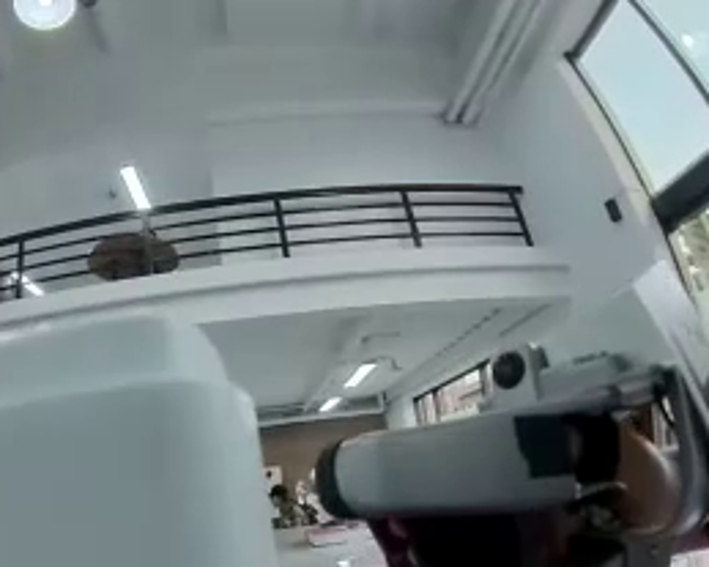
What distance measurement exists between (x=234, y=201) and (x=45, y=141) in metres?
2.058

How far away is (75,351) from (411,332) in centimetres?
433.3

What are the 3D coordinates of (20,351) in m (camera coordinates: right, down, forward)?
(-0.049, 0.007, 0.049)

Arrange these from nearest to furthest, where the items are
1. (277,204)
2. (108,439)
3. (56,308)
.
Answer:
(108,439) < (56,308) < (277,204)

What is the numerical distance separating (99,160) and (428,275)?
10.957ft

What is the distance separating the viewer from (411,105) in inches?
187.55

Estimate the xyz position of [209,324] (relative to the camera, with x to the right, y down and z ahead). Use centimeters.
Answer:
(-111.0, 28.3, 310.6)

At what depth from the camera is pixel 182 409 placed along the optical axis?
51 millimetres

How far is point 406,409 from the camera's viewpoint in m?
6.215

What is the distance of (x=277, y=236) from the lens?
367.5 cm

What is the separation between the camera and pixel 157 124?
3925mm

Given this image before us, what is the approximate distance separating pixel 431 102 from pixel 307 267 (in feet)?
8.582

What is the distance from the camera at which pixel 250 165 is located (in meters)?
3.999

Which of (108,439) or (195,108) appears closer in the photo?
(108,439)

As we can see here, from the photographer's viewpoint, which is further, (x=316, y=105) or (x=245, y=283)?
(x=316, y=105)

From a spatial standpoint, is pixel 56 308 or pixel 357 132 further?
pixel 357 132

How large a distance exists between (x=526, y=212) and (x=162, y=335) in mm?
4717

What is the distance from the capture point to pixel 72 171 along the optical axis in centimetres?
377.0

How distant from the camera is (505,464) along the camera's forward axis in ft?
0.340

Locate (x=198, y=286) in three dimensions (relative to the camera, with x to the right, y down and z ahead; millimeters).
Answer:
(-1183, -21, 3111)

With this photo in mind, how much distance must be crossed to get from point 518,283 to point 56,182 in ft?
15.035

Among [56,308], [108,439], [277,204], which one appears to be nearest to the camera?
[108,439]

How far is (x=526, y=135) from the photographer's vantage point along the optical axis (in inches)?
167.01
